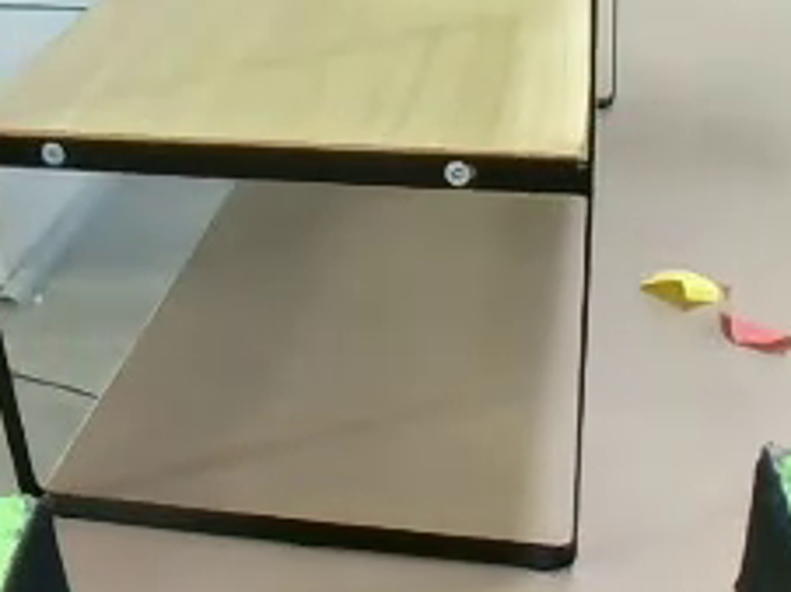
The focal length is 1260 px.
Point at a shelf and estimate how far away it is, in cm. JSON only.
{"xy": [341, 1], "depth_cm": 47.6}
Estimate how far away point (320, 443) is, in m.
0.496
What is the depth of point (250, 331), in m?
0.569
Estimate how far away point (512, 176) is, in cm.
35.5
